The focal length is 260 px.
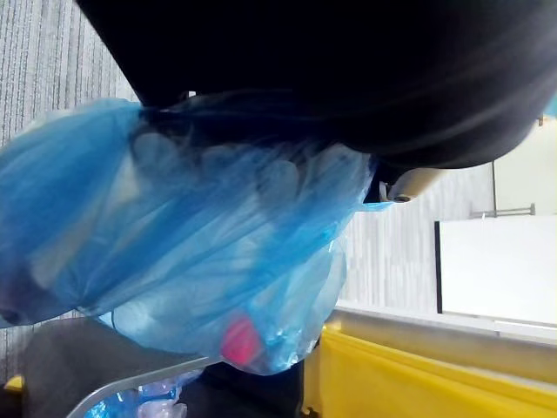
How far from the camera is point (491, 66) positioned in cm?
4.7

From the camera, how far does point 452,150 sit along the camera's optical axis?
2.60 inches

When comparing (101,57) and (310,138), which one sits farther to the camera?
(101,57)

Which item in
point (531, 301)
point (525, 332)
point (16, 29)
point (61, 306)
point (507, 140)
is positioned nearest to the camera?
point (507, 140)

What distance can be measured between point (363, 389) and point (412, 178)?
0.30 meters

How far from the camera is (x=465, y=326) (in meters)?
0.26

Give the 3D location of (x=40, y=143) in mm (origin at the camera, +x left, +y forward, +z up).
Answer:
(75, 81, 23)

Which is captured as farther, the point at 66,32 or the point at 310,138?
the point at 66,32

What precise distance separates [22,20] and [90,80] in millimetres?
121

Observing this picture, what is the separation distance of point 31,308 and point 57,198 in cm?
4.2

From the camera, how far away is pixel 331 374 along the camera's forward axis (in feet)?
1.08

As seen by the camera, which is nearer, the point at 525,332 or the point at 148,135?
the point at 148,135

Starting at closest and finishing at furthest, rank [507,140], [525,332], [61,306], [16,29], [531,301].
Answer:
[507,140] → [61,306] → [525,332] → [16,29] → [531,301]

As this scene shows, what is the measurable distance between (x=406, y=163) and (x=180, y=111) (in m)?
0.07

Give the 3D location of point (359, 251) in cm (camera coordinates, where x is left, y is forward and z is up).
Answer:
(-31.6, 110.2, -14.0)

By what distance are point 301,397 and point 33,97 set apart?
24.11 inches

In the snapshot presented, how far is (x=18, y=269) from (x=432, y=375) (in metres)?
0.32

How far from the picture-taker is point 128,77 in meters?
0.07

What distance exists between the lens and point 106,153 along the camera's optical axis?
0.261ft

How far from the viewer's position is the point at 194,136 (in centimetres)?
7.7

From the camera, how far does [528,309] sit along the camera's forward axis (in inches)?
68.92

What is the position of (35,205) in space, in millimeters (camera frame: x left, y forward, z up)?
(78, 82, 4)

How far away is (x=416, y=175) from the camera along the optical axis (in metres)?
0.08
